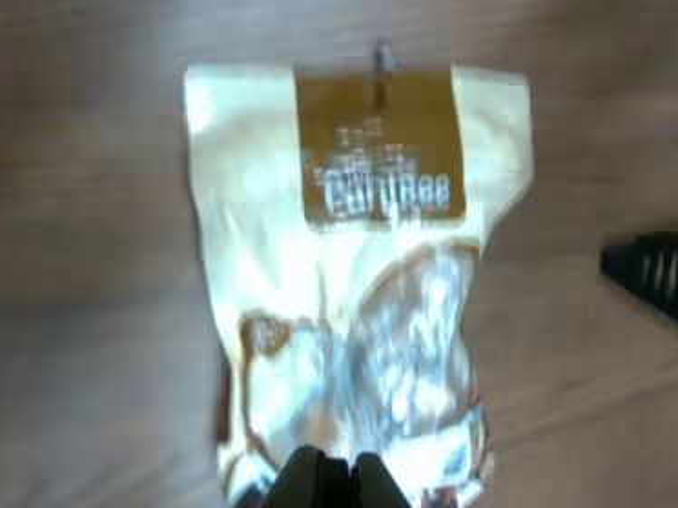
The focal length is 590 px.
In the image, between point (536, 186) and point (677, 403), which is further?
point (677, 403)

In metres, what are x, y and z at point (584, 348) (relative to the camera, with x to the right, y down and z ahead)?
(0.141, 0.055, 0.339)

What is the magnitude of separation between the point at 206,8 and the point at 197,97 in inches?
1.31

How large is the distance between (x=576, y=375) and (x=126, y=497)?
10.04 inches

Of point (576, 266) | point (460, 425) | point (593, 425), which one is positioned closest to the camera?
point (460, 425)

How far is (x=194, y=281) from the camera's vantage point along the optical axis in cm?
26.0

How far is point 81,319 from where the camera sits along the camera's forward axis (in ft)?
0.824

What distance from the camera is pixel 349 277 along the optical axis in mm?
258

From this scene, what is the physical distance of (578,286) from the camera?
0.323 m

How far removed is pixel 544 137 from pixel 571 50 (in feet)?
0.133

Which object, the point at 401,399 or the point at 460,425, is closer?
the point at 401,399

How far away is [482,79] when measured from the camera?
0.874ft

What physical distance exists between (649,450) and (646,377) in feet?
0.201

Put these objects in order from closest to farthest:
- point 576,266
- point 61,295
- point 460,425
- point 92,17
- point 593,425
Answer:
point 92,17 < point 61,295 < point 460,425 < point 576,266 < point 593,425

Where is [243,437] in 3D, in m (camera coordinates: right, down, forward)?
(-0.046, 0.088, 0.279)

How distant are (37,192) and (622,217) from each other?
282mm

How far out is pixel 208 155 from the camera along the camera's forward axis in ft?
0.795

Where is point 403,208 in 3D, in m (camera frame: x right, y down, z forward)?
(0.027, -0.019, 0.253)

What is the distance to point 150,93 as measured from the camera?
0.230m

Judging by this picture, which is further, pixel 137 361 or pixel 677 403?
pixel 677 403

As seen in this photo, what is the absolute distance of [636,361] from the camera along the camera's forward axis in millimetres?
355

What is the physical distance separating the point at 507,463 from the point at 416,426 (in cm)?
10.7

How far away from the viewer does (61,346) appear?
25.2 cm
